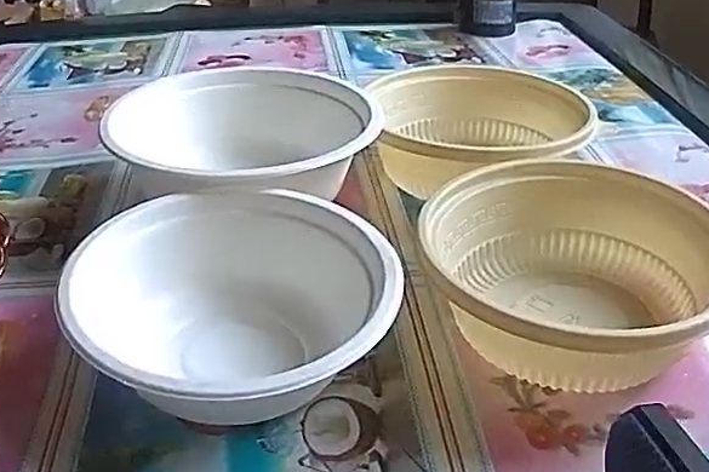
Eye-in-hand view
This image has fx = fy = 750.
Operator: If I add a logo on one half, which half makes it overlap the part of the white bowl at (x=222, y=306), right or left?
Robot: Left
Operator: Suppose the image is mirrored across its vertical midline. Is the white bowl at (x=222, y=306) then left or right of centre?
Robot: Right
